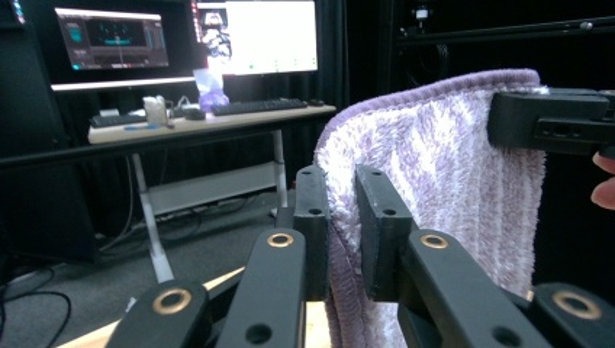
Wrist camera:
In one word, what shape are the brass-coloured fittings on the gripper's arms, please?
Round

What's the depth to point 180,70 (meters)? A rough figure will do.
1.5 m.

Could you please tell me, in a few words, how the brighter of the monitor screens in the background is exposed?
Overexposed, mostly washed out white

how far is it point 578,328 to point 257,216
(Unit: meters) A rough figure will do.
2.0 m

Determine whether point 578,328 or point 41,276 is closer to the camera.
Pretty sure it's point 578,328.

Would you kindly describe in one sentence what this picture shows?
A black robotic gripper holds the edge of a fluffy purple and white cloth, with another black gripper holding it at the right and a desk with lit monitors in the background.

Which has the lower depth value, point 257,216 or the towel located at 450,180?
That would be the towel located at 450,180.

